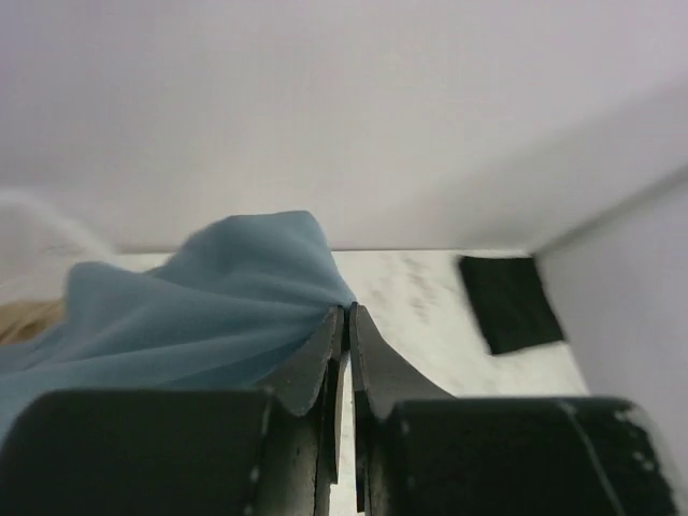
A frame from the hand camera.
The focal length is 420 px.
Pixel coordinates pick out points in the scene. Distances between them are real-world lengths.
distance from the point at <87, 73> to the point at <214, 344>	25.3 centimeters.
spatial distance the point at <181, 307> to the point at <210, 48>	22.4 centimeters.
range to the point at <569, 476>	3.0 centimeters.
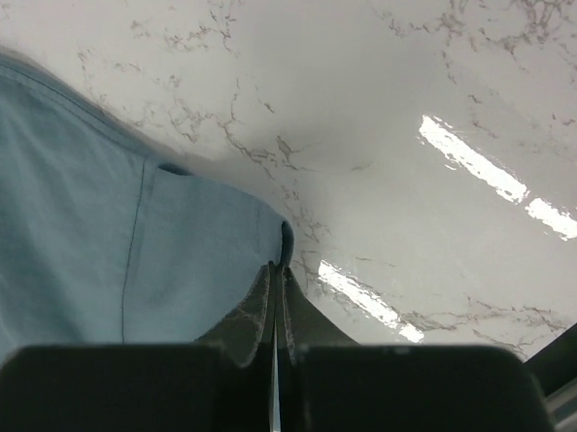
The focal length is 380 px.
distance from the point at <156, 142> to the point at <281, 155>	7.3 centimeters.
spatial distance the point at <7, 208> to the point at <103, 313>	8.9 centimeters.
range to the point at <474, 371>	3.3 centimeters.
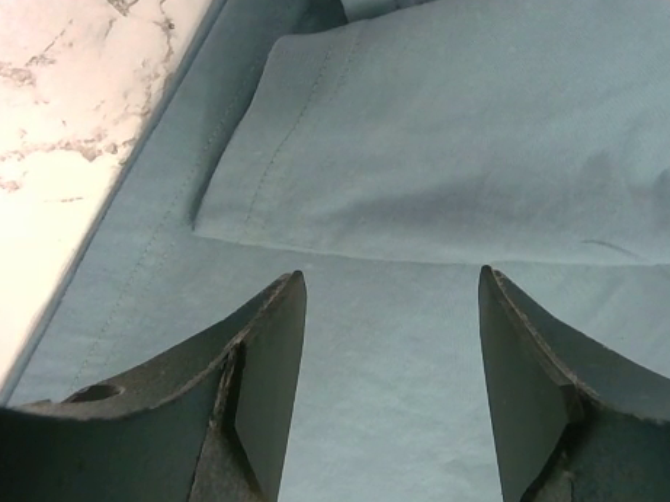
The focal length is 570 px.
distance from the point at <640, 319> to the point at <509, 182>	13.4 centimeters.
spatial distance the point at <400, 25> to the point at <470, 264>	11.2 centimeters.
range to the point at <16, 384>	20.7 centimeters.
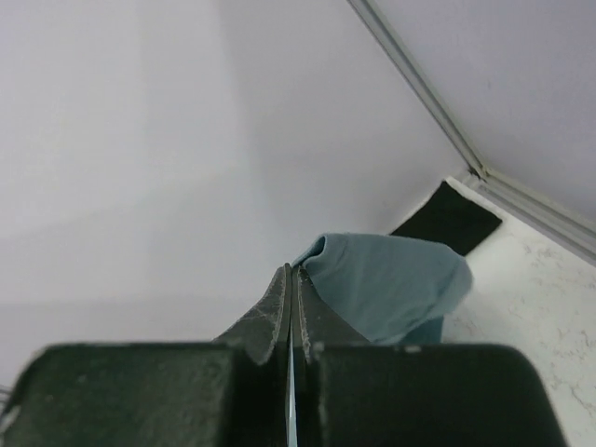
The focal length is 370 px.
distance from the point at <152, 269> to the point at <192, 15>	53.1 centimeters.
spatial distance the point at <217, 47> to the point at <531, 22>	48.3 centimeters.
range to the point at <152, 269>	83.1 centimeters.
